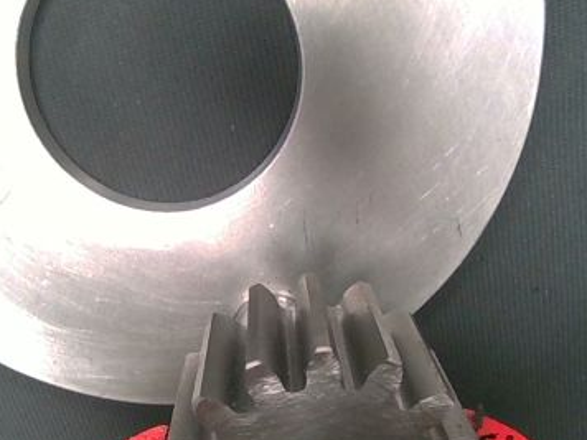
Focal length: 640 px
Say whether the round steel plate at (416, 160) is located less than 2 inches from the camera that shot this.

no

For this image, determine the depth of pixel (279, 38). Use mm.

119 millimeters

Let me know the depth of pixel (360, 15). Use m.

0.11 meters

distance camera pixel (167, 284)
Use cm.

13 centimeters

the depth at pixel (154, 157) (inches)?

5 inches

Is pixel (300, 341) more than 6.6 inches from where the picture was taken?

no

